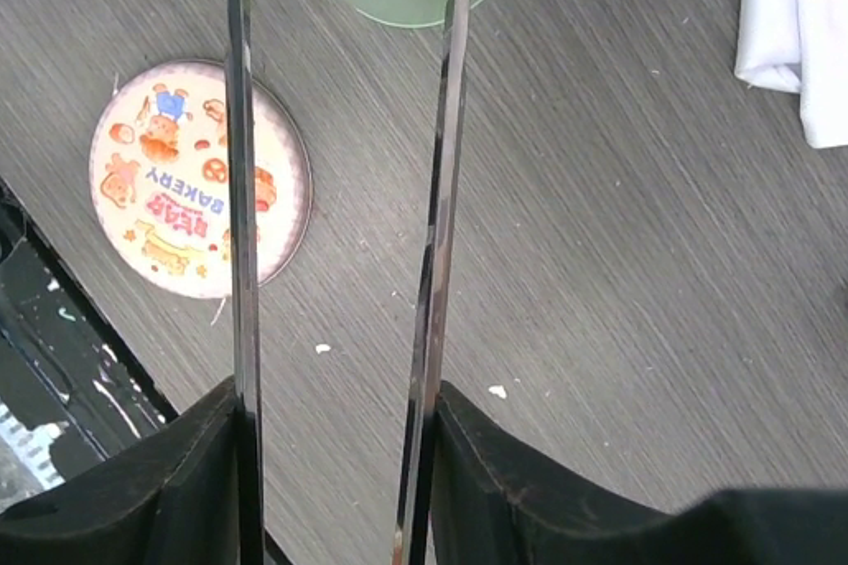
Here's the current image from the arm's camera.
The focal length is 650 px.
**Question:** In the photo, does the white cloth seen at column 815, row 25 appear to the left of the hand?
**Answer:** no

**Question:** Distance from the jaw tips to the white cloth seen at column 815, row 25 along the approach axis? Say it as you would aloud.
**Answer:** nineteen centimetres

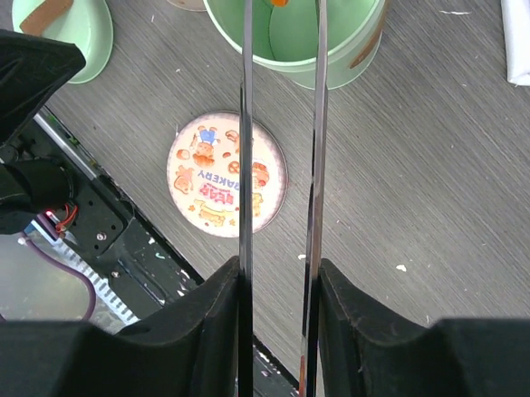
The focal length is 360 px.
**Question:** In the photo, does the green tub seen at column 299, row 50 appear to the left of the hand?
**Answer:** no

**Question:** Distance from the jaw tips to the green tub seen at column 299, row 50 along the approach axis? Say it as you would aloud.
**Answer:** twenty-six centimetres

